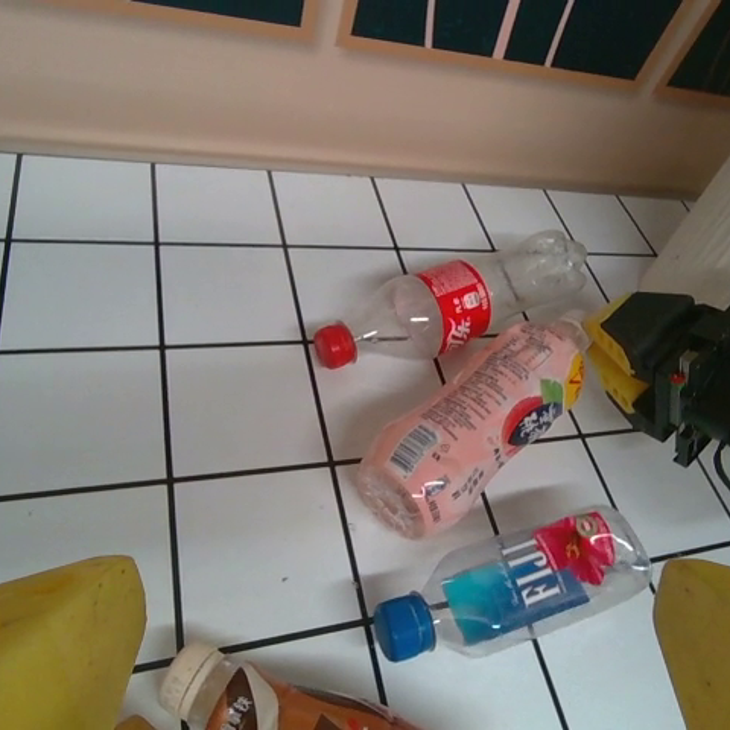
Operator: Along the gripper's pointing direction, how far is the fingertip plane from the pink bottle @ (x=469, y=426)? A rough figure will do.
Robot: About 24 cm
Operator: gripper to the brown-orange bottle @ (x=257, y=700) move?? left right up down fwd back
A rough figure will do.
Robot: Left: 6 cm, down: 18 cm, forward: 11 cm
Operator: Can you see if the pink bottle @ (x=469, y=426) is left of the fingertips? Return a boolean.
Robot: False
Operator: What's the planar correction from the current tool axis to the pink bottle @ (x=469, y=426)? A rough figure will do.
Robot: Right: 4 cm, down: 12 cm
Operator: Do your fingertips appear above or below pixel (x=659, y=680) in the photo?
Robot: Above
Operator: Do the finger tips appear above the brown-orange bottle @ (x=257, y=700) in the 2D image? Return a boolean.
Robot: True
